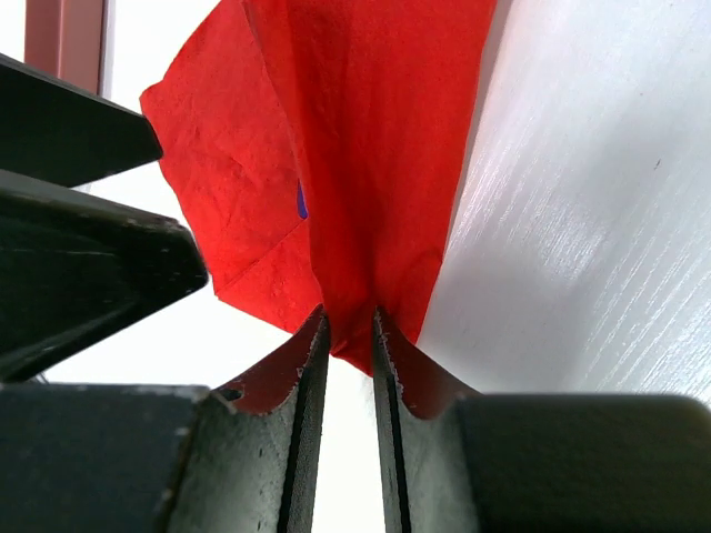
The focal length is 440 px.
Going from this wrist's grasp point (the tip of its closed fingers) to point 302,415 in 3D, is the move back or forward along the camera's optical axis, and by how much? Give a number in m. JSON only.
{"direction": "back", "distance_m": 0.072}

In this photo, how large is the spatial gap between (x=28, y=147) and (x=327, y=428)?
13.2 centimetres

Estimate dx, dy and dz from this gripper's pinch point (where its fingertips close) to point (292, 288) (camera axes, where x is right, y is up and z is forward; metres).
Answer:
(-0.022, 0.009, 0.022)

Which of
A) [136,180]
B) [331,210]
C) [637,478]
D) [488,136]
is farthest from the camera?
[136,180]

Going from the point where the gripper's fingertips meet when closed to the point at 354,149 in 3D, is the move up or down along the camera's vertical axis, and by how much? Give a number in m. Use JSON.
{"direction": "up", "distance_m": 0.058}

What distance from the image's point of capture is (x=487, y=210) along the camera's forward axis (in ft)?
0.423

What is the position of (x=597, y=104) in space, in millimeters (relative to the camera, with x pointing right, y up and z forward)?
(62, 42, 112)

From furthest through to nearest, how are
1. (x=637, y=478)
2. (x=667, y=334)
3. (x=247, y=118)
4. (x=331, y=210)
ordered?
(x=247, y=118) → (x=331, y=210) → (x=667, y=334) → (x=637, y=478)

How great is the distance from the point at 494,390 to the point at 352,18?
0.417 feet

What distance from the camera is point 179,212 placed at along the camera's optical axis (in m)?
0.210

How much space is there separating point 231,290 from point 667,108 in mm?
161

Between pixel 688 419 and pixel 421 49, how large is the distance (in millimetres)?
126

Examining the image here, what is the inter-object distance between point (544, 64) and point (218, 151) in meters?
0.132

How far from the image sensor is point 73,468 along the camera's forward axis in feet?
0.101

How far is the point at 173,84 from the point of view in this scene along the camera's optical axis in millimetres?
202

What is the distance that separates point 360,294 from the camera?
15.3cm

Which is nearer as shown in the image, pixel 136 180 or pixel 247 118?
pixel 247 118

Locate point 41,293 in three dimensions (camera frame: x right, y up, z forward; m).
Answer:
(-0.046, -0.004, 0.062)

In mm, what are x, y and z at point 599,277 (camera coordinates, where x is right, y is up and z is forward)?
(64, -3, 114)

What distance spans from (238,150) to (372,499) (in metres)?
0.147

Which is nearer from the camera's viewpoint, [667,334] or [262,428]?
[262,428]

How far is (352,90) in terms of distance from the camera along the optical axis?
0.147 m

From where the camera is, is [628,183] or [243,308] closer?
[628,183]

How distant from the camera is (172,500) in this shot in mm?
31

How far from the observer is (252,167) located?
0.178 m

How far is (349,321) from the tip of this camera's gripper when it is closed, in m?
0.007

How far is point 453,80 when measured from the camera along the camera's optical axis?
130 millimetres
